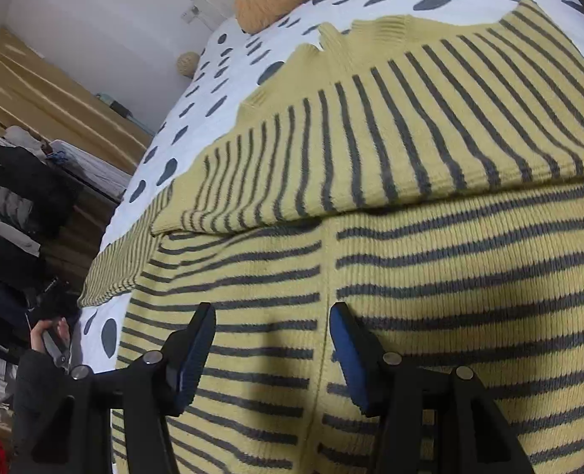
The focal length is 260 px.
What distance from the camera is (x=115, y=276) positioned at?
0.384 m

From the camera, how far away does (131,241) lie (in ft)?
1.246

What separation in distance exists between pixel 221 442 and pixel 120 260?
0.388m

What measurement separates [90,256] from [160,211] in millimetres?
1506

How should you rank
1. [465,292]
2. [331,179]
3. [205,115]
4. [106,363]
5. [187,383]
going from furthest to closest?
[205,115] > [106,363] > [331,179] > [465,292] > [187,383]

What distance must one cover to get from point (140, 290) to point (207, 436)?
0.644 feet

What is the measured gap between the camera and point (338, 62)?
0.790 feet

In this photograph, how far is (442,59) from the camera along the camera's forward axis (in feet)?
0.485

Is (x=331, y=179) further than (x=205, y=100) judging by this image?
No

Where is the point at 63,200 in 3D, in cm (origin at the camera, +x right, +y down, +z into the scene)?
(-112.2, -18.9, 90.3)

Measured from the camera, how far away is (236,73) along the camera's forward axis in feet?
1.741

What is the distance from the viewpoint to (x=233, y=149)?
284mm

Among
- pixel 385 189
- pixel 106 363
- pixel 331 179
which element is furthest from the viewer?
pixel 106 363

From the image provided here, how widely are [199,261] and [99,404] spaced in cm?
18.3

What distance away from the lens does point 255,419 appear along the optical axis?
0.122 metres

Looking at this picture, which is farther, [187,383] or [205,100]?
[205,100]

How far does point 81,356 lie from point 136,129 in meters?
1.854

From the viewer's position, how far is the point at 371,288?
12.3 centimetres

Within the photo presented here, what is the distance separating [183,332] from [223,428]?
95mm

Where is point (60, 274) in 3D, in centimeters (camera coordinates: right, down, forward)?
(-140.0, 22.2, 110.1)

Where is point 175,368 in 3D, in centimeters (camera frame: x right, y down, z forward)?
(-3.7, 4.3, 7.0)

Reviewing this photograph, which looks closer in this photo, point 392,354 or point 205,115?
point 392,354

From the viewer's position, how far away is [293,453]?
0.099 metres
